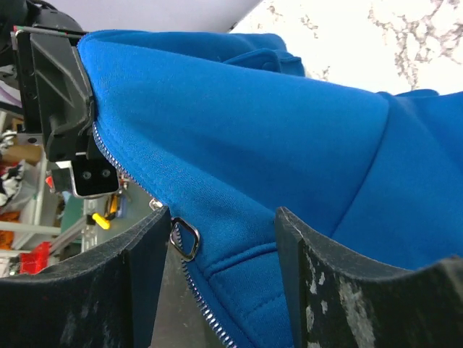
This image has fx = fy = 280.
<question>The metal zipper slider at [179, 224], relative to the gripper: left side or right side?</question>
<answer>left</answer>
